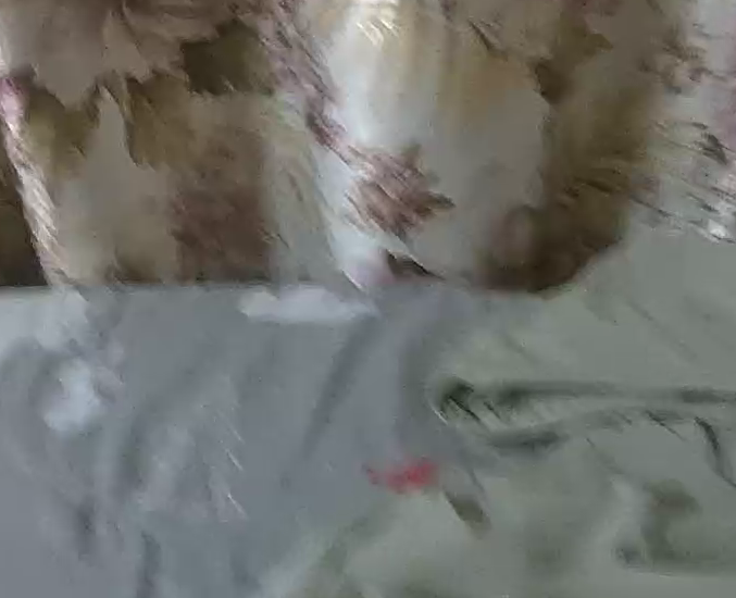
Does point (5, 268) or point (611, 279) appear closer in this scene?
point (611, 279)

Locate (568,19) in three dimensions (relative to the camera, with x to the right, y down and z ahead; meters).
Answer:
(0.113, -0.173, 0.367)

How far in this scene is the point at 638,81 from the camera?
42.9cm

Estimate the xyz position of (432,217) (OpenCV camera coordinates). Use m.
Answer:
(0.036, -0.046, 0.379)

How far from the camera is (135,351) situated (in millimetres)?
371

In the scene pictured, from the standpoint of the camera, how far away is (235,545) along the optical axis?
0.270 m

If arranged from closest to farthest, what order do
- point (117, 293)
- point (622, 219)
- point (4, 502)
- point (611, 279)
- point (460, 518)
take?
point (460, 518) → point (4, 502) → point (611, 279) → point (117, 293) → point (622, 219)

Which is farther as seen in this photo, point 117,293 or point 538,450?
point 117,293

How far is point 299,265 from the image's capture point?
0.504 meters

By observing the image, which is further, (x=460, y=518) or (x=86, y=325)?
(x=86, y=325)

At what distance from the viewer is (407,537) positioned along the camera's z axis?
0.680 ft

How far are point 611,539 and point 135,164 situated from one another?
34.9cm

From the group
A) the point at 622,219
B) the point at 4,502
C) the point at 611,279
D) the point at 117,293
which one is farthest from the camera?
the point at 622,219

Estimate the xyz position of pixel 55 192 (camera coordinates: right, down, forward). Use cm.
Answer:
(-19.1, -7.2, 38.0)

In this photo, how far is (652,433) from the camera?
11.13 inches

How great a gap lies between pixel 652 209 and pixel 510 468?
273mm

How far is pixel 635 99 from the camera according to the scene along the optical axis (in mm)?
437

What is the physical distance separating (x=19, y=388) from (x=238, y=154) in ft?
0.712

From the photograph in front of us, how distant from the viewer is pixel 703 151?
41.6cm

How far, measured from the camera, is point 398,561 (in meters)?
0.200

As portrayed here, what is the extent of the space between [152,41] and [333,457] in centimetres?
27.3

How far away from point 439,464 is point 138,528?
142mm

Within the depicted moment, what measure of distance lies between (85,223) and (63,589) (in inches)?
9.12
